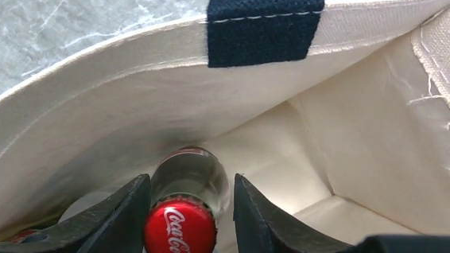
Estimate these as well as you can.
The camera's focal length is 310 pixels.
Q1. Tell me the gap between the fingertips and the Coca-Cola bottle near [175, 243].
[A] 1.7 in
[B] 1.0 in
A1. A

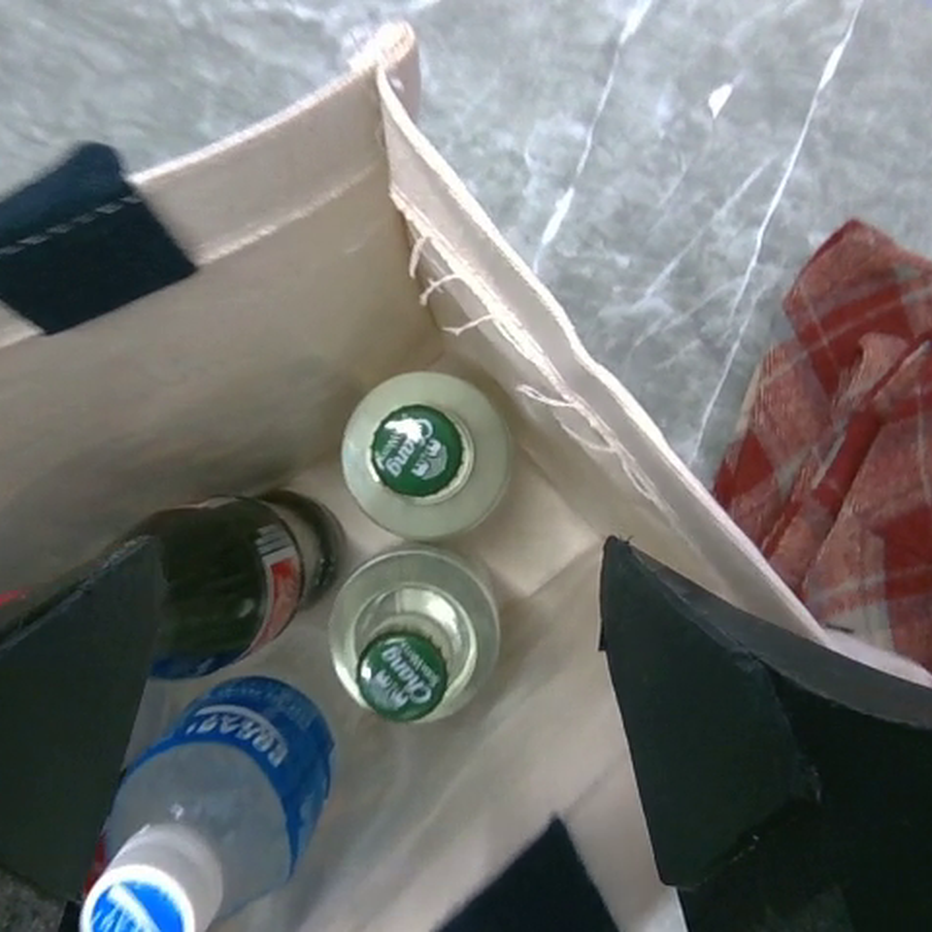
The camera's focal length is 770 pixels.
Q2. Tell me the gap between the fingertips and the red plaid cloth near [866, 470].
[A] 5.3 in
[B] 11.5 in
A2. B

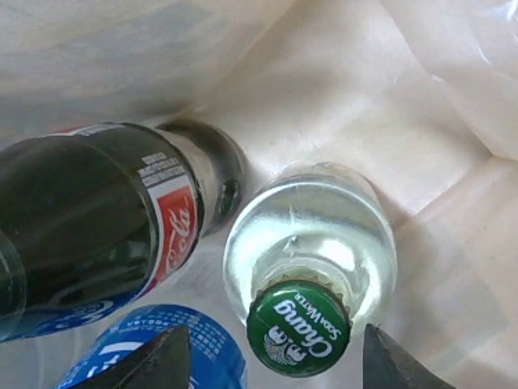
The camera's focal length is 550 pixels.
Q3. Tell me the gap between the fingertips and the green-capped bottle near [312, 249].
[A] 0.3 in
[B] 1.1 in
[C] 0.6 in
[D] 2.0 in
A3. B

